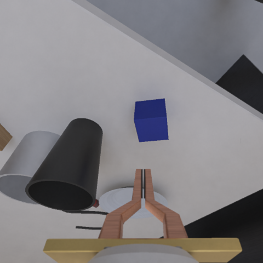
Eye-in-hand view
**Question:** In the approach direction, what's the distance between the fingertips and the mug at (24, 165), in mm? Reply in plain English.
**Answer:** In the pointing direction, the distance still to close between the jaws and the mug at (24, 165) is 63 mm.

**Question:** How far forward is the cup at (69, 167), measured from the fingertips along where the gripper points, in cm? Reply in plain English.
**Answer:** Along the gripper's pointing direction, the cup at (69, 167) lies ahead of the fingertips by 3.5 cm.

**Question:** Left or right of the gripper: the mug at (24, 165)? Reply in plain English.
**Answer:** To bring the tool in line with the mug at (24, 165), nudge it left.

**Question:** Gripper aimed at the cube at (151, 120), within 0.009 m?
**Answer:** no

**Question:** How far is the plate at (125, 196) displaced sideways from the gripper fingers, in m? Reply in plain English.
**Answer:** I need to move sideways to line up with the plate at (125, 196), and the move is 0.043 m to the left.

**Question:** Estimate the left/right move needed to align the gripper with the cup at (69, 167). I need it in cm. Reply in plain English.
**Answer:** Seen from the wrist camera, the cup at (69, 167) is offset from the fingertips by 7.7 cm to the left.

